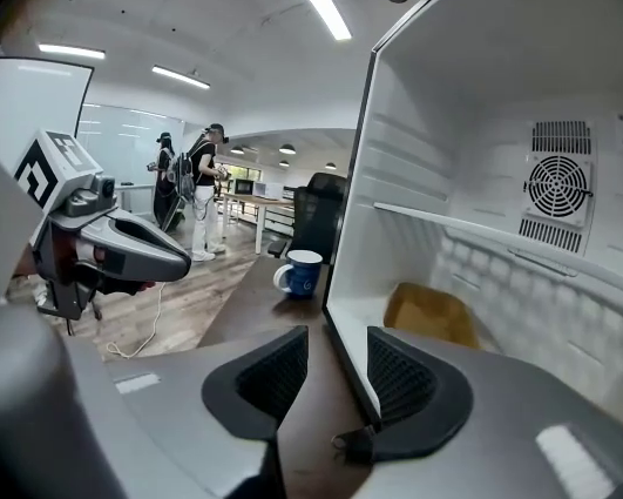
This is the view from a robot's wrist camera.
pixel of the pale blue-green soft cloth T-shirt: No pale blue-green soft cloth T-shirt visible
container (x, y): x=428, y=312
